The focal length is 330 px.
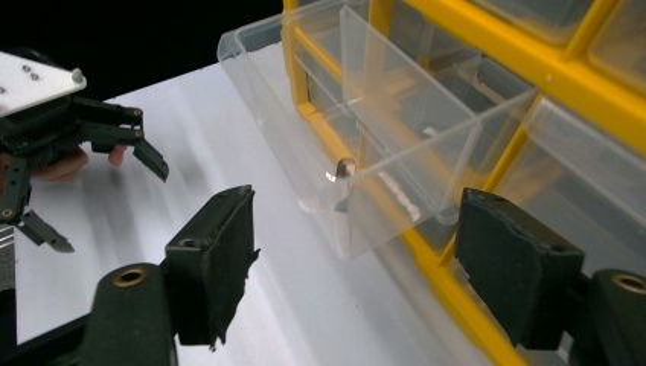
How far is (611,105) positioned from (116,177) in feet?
1.40

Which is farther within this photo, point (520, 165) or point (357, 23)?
point (357, 23)

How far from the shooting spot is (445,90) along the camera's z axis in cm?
15.3

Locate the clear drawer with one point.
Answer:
(381, 144)

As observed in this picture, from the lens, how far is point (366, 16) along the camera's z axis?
21.2cm

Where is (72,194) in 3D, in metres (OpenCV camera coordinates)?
(-0.277, 0.013, 0.364)

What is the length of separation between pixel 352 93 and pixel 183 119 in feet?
0.93

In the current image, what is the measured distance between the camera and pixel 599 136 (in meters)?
0.12

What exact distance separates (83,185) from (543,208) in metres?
0.43

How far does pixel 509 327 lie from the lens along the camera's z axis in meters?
0.08

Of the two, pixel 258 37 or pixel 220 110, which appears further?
pixel 220 110

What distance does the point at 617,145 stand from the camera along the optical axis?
115 millimetres

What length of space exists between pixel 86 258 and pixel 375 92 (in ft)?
1.03

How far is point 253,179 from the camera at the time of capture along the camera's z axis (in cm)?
37.1

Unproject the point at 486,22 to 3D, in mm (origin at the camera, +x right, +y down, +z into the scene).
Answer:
(71, -69, 142)

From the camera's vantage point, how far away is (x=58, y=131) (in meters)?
0.27

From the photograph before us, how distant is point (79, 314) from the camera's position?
288 millimetres

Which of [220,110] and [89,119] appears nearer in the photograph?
[89,119]
